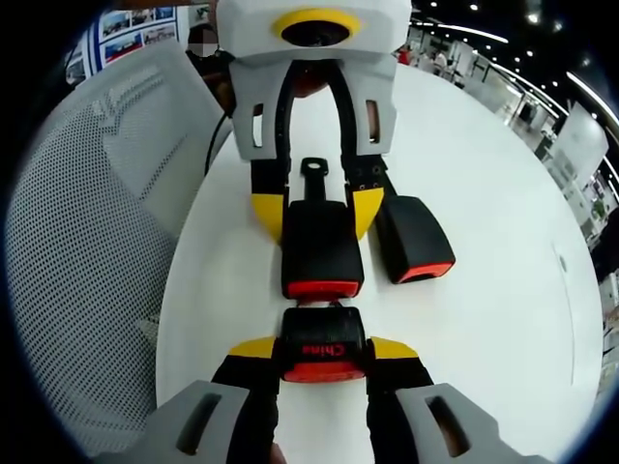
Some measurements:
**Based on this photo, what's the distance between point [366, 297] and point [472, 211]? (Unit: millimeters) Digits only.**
194

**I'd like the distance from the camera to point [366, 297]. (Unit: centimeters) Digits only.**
15.1

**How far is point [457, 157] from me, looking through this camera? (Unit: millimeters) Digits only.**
278

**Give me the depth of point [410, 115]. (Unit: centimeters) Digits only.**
34.6

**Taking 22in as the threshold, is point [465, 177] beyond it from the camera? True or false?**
False

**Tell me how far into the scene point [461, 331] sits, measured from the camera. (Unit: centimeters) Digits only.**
13.5

